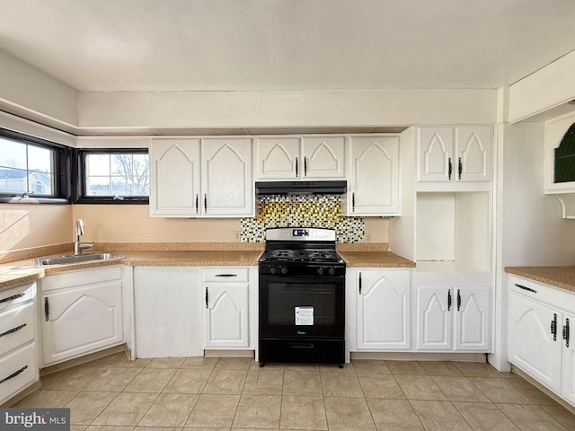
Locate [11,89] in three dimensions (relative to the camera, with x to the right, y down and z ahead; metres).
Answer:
(-1.88, -0.86, 1.99)

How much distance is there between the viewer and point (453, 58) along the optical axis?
6.50 feet

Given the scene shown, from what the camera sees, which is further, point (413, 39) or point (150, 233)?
point (150, 233)

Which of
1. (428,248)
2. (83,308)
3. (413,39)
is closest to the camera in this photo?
(413,39)

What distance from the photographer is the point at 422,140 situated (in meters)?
2.50

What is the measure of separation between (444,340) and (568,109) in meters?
1.98

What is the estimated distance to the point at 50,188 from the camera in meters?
2.91

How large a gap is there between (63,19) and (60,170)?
6.10 ft

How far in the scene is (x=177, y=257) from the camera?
272 cm

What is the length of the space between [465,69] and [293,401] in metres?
2.66

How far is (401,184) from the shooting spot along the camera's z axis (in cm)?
272

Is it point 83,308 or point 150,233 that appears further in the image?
point 150,233

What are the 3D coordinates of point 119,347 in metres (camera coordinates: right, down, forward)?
(-1.53, 1.19, 2.66)

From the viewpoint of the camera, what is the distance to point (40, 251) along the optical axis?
271 centimetres

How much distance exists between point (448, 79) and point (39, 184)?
3.72 m

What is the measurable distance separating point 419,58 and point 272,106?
3.77 feet

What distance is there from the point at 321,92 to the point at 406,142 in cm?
88

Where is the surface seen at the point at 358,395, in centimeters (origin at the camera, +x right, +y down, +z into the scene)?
(50, 127, 207)

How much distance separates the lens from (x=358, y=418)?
184 centimetres

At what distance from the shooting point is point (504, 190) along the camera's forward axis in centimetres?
237

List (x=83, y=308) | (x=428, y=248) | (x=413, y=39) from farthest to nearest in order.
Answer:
(x=428, y=248) > (x=83, y=308) > (x=413, y=39)

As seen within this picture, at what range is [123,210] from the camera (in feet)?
10.3

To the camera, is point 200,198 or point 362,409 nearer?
point 362,409
